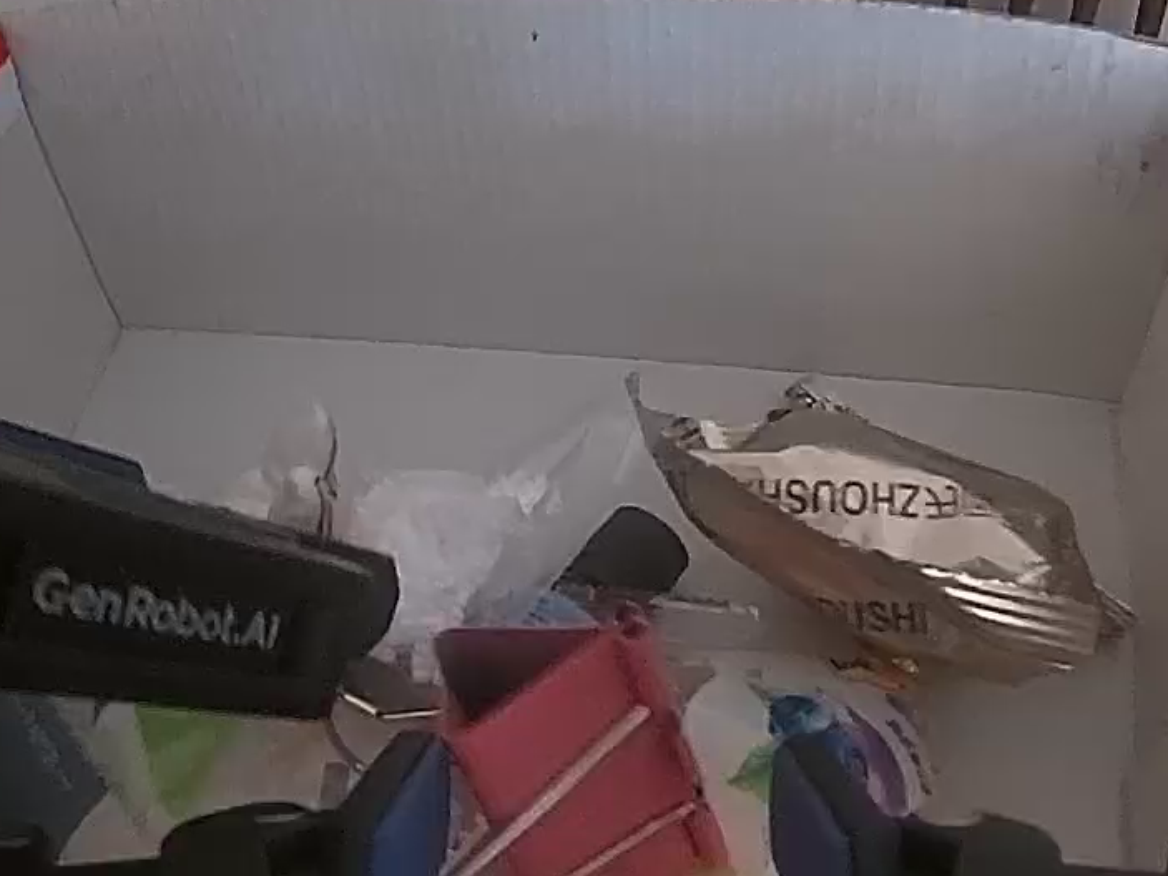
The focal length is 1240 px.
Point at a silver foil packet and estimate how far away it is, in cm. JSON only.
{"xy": [939, 556], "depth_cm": 21.4}
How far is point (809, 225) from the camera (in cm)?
27.1
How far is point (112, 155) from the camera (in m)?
0.286
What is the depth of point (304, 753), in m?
0.223
